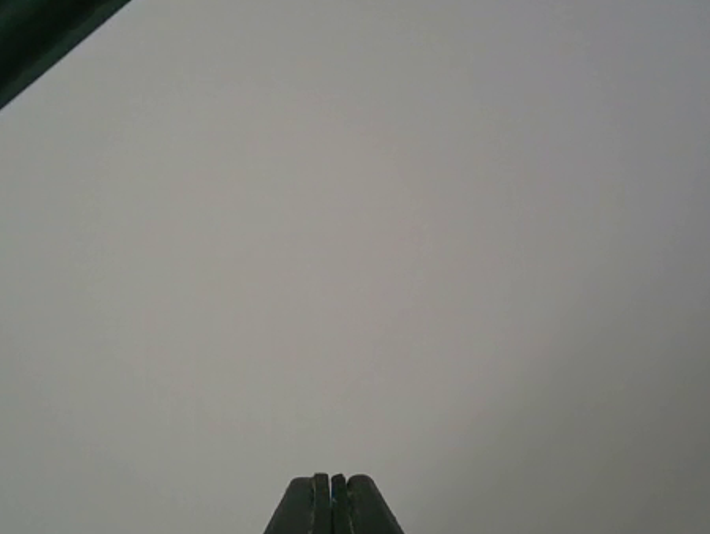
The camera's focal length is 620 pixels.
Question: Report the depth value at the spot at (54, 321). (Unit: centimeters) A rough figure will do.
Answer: 46 centimeters

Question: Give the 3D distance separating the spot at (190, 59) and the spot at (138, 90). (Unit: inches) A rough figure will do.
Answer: 2 inches

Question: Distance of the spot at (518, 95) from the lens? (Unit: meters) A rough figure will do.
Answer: 0.52 meters

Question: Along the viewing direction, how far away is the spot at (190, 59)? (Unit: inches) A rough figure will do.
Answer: 20 inches

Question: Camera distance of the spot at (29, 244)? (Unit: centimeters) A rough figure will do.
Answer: 46 centimeters

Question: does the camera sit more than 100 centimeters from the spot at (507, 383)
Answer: no

